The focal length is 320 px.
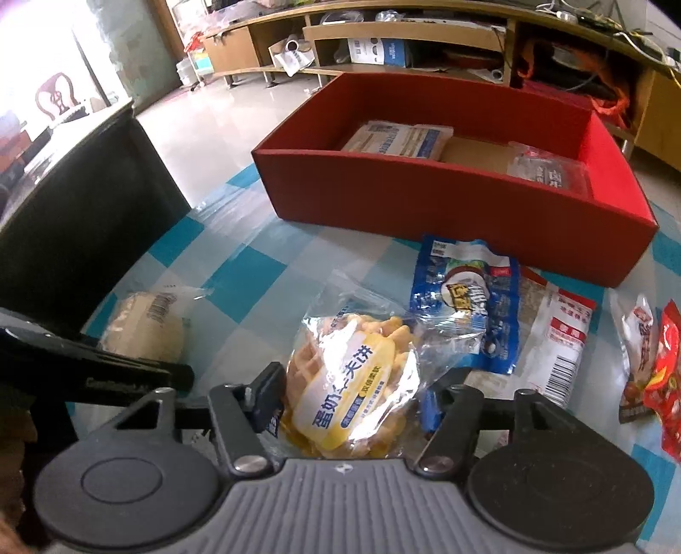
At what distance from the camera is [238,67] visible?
4.027ft

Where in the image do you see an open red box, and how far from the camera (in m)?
(447, 204), 0.184 m

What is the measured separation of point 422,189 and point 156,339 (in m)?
0.19

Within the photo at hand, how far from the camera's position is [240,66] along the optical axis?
121.4cm

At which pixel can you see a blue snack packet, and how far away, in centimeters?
[468,298], 17.1 centimeters

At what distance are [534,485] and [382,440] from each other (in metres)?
0.07

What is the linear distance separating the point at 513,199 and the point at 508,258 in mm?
45

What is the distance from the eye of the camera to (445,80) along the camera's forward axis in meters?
0.26

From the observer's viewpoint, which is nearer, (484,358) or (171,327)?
(484,358)

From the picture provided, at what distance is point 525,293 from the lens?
176 mm

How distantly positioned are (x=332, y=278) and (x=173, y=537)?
19.3 centimetres

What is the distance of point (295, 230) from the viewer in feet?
0.82

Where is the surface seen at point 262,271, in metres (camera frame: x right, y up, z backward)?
(-0.061, 0.019, -0.234)

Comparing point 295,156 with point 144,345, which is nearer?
point 144,345

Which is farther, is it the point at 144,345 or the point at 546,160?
the point at 546,160

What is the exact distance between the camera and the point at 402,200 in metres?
0.20

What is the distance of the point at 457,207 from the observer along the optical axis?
18.2 centimetres

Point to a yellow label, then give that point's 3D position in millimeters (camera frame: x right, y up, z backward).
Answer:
(344, 383), at (1, -33, -116)

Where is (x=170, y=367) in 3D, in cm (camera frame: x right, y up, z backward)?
(-10.0, -4.1, -16.1)

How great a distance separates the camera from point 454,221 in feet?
0.63
